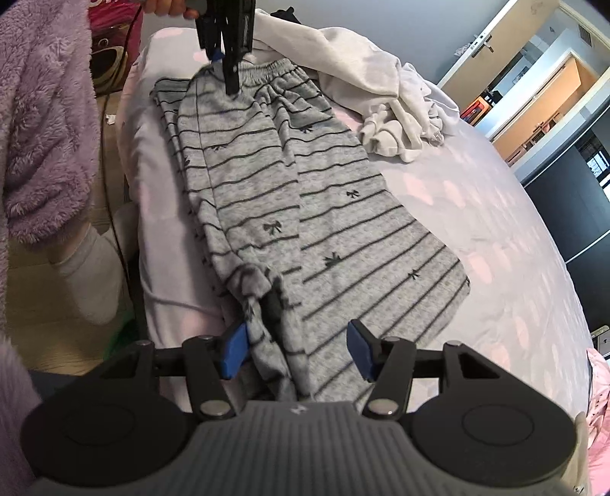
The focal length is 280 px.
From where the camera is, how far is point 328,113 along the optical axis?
14.41 inches

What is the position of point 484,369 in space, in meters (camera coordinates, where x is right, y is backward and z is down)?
(0.054, -0.068, 0.033)

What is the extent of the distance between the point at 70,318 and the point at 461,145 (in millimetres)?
1231

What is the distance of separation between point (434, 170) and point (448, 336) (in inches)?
14.09

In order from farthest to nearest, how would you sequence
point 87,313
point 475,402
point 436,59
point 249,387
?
point 436,59 → point 87,313 → point 249,387 → point 475,402

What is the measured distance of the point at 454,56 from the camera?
55.86 inches

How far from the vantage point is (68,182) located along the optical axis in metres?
0.192

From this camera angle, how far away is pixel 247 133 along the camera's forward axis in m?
0.278

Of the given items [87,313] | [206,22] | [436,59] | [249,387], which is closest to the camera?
[249,387]

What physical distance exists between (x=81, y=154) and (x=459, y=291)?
1.439 feet

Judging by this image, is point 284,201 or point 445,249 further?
point 445,249

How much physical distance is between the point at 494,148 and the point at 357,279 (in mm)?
1469

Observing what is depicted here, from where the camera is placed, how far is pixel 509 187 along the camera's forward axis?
877mm

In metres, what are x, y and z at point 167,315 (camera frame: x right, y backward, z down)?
(-0.098, -0.187, 0.042)

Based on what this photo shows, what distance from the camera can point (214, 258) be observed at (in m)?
0.203

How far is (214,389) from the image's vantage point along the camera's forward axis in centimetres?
6.3

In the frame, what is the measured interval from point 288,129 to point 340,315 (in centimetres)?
23.2

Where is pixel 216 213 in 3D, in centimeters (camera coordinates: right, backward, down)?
(-7.1, -22.6, -3.6)

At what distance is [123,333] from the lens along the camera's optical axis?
53.2 cm

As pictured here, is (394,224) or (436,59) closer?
(394,224)

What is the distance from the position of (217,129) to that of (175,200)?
9.3 cm

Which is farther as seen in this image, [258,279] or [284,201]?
[284,201]

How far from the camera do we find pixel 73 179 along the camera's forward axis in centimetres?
19.7
